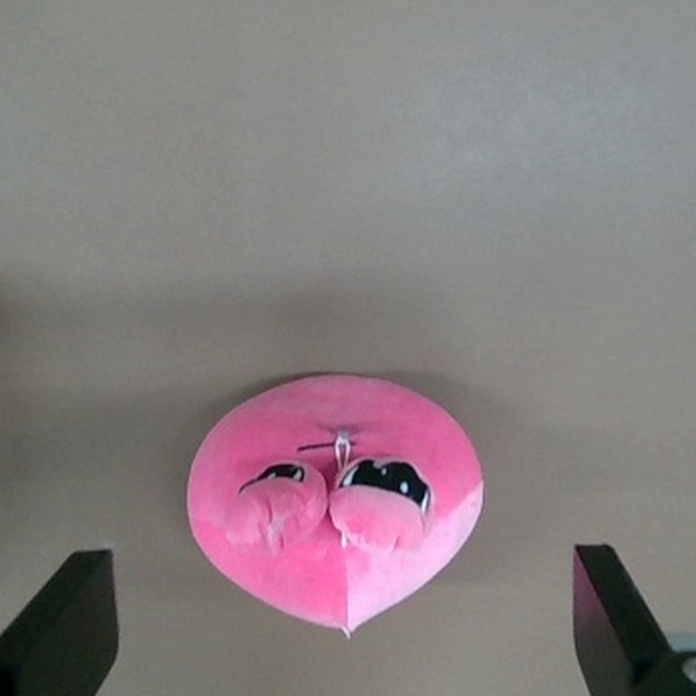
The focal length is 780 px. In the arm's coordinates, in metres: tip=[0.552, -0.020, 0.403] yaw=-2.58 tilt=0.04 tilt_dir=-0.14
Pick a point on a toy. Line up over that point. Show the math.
Toy: at (336, 487)
Going straight down, the gripper lands at: (395, 311)
Offset right in the image ~ -0.027 m
Offset up in the image ~ -0.073 m
Image right, in the arm's axes = (cos(yaw), sin(yaw)) = (cos(-2.58), sin(-2.58)) = (-0.846, -0.533)
Image up, in the arm's axes = (-sin(yaw), cos(yaw)) = (0.533, -0.846)
Move = offset right * image right + offset up * image up = -0.027 * (-0.846, -0.533) + (-0.073) * (0.533, -0.846) = (-0.016, 0.076) m
New position = tip + move = (0.552, -0.020) + (-0.016, 0.076) = (0.536, 0.056) m
Length of the move = sqrt((-0.016)**2 + 0.076**2) = 0.078 m
Lined up before moving (within 0.02 m)? 0.078 >= 0.02, so no
